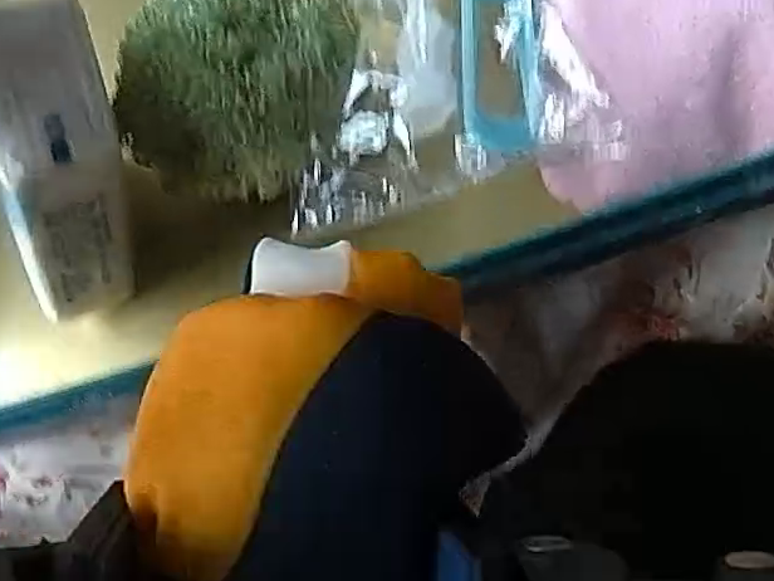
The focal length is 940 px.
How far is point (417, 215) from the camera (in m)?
0.24
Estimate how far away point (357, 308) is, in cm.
12.4
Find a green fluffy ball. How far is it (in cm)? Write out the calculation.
Position in the image: (235, 60)
Edge pixels: (116, 68), (344, 98)
Apparent size = √((344 - 116)² + (98 - 68)²) = 230 px
Actual size ≈ 5.7 cm
Depth = focal length · actual size / apparent size = 940 · 5.7 / 230 = 23.3 cm
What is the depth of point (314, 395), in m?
0.12
